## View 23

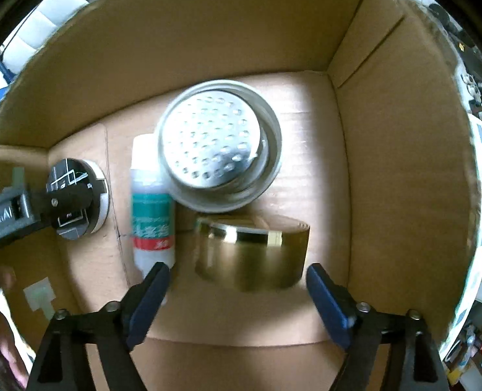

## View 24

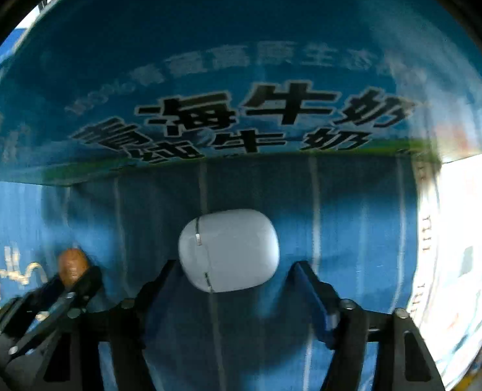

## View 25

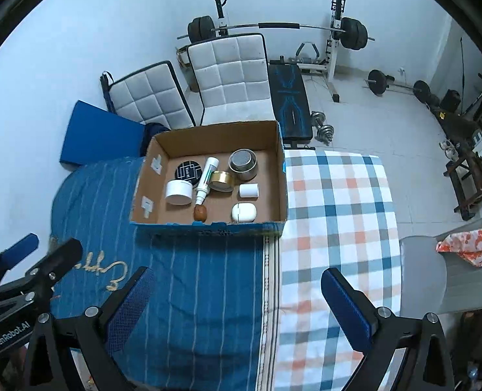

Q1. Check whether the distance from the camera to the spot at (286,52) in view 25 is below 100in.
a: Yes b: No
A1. a

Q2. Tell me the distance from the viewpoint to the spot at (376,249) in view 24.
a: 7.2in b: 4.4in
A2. b

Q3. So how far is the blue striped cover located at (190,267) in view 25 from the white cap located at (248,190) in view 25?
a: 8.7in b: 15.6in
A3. a

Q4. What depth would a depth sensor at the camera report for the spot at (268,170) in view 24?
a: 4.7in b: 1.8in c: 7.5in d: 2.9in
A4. a

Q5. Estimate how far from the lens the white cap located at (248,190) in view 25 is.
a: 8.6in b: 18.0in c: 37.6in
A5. b

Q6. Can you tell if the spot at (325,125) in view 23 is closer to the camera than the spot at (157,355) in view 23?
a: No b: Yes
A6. b

